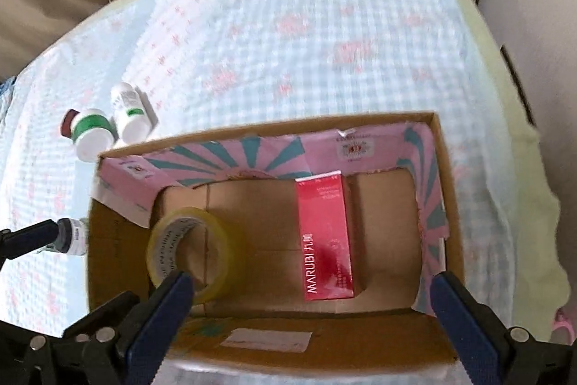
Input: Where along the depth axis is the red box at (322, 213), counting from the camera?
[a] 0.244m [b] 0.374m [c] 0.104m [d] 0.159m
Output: [a]
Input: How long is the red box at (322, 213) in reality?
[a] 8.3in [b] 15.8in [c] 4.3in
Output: [c]
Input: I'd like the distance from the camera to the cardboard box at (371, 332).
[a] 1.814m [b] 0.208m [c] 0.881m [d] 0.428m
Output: [b]
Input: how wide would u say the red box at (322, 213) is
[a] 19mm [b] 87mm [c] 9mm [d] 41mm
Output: [d]
